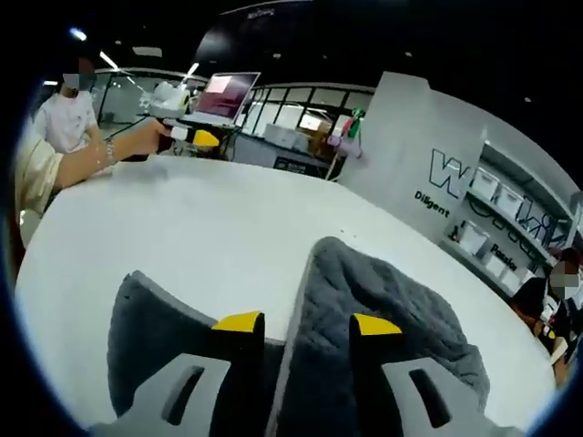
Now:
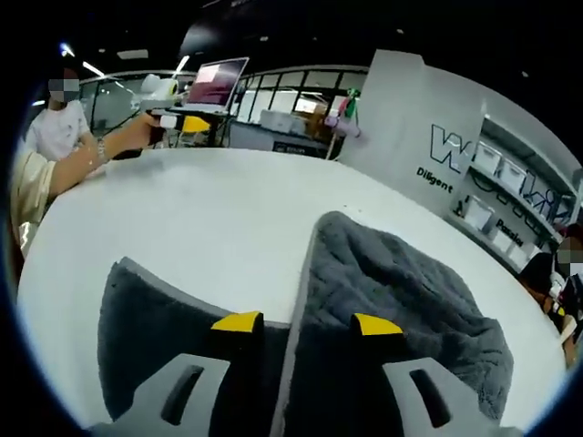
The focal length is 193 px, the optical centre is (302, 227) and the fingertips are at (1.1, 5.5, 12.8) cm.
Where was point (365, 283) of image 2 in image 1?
[356, 309]
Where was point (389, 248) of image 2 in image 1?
[380, 275]
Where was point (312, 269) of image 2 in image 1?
[307, 293]
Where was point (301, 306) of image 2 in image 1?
[295, 326]
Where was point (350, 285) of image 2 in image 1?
[340, 310]
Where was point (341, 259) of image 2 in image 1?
[334, 285]
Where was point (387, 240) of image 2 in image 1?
[379, 267]
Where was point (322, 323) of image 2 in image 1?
[314, 344]
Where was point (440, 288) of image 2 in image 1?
[426, 315]
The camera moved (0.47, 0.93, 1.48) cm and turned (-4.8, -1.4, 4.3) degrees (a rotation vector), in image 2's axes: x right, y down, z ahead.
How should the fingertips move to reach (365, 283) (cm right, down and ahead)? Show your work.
Match in image 1: (356, 309)
Lens distortion: small
Without the rotation = (356, 309) rotated by (4.8, 1.4, -4.3) degrees = (365, 287)
Parallax in y = 287 - 283 = 4 px, too small to triangulate
Depth by eye ~ 18.8 cm
Right of the camera ~ 6.6 cm
Down from the camera ~ 5.9 cm
Offset = (right, down, depth) - fingertips = (6.6, 5.9, 18.8) - (1.1, 5.5, 12.8) = (5.5, 0.4, 6.0) cm
Between the fingers? no
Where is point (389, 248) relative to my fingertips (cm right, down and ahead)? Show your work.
Match in image 1: (380, 275)
Lens distortion: small
Without the rotation = (380, 275) rotated by (4.8, 1.4, -4.3) degrees = (387, 252)
Parallax in y = 252 - 248 = 4 px, too small to triangulate
Depth by eye ~ 27.1 cm
Right of the camera ~ 13.2 cm
Down from the camera ~ 3.1 cm
Offset = (right, down, depth) - fingertips = (13.2, 3.1, 27.1) - (1.1, 5.5, 12.8) = (12.1, -2.4, 14.3) cm
Between the fingers? no
